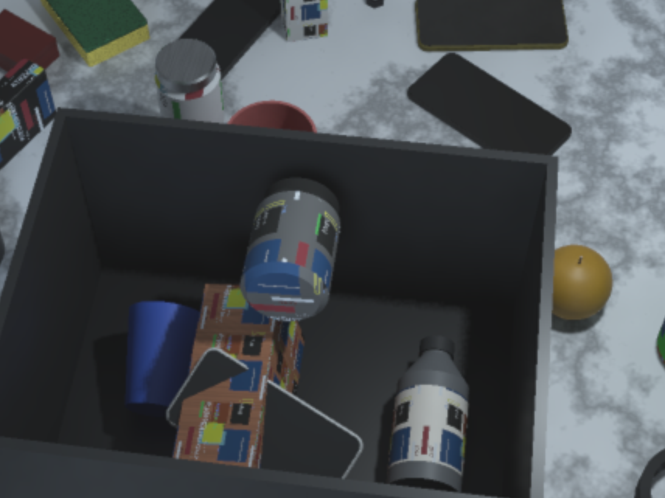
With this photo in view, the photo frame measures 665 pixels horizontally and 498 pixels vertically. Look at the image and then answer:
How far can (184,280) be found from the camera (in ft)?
4.070

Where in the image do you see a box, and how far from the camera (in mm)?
(8, 115), 1279 mm

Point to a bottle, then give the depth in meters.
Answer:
[429, 421], 1.093 meters

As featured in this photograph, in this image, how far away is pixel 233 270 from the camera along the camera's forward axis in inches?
48.48

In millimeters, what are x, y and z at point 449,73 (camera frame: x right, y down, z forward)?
(119, -179, 1374)

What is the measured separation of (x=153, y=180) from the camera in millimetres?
1128

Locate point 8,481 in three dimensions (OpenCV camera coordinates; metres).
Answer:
(-0.234, 0.168, 0.956)

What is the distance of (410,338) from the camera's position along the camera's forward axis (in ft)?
3.959

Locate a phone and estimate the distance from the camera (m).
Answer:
(236,19), 1.415 m

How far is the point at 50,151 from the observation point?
105.0cm

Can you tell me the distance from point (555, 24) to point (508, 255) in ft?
1.184

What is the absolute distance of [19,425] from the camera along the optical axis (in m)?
1.028

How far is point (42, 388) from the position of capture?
3.557ft

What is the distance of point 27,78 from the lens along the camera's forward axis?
1.286 meters
